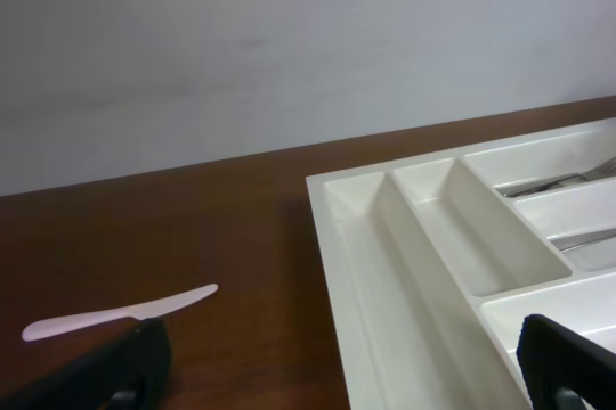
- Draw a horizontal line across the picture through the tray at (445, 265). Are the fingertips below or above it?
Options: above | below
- below
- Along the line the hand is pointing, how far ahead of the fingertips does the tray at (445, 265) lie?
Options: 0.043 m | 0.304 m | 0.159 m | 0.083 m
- 0.159 m
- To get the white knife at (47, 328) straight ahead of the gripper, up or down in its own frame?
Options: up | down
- down
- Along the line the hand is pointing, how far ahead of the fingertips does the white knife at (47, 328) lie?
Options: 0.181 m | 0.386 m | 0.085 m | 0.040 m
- 0.181 m
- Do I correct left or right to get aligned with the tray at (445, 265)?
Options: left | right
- right
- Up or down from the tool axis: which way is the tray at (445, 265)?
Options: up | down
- down
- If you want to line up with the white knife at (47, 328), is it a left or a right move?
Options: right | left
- left
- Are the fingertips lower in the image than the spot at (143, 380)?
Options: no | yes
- no
